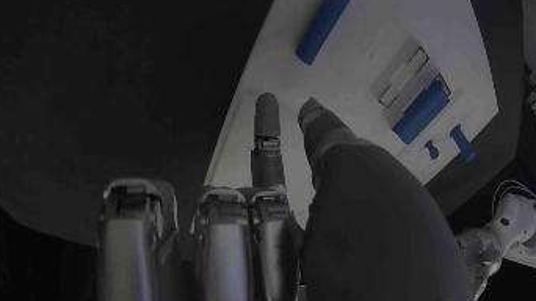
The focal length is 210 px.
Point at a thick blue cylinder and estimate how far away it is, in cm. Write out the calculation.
Pixel: (430, 101)
Edges: (399, 135), (444, 87)
Apparent size = √((444 − 399)² + (135 − 87)²) = 66 px
Actual size ≈ 6.0 cm
Depth = focal length × actual size / apparent size = 210 × 6.0 / 66 = 19.1 cm
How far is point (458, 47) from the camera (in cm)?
17.1
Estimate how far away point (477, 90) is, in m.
0.221
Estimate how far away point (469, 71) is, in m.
0.195
